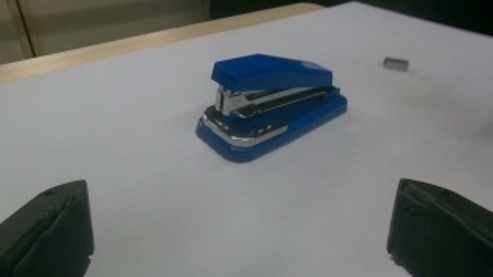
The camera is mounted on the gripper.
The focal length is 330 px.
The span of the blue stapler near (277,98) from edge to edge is 6.9 centimeters.
